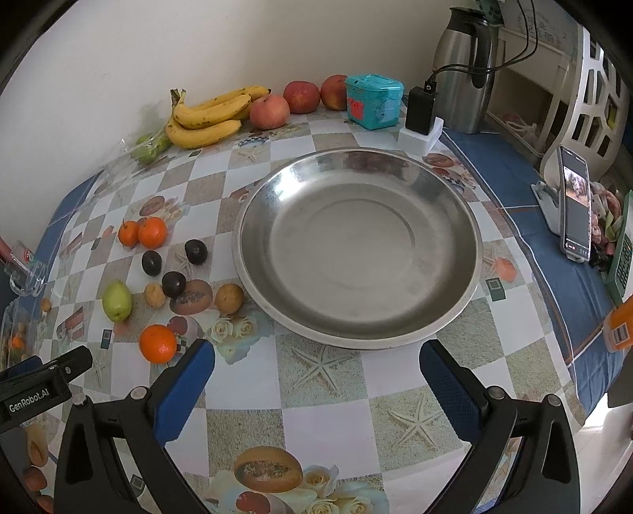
Operator: The point at x=356, y=203 is further than the point at x=489, y=382 by how much? Measure in mm.
Robot: 112
Operator: how much deeper in the frame is the point at x=126, y=167 than the point at x=383, y=189
Measure in mm.
Robot: 146
Operator: Find the distance between the point at x=173, y=234 and the camera. Measure in mm.
Robot: 273
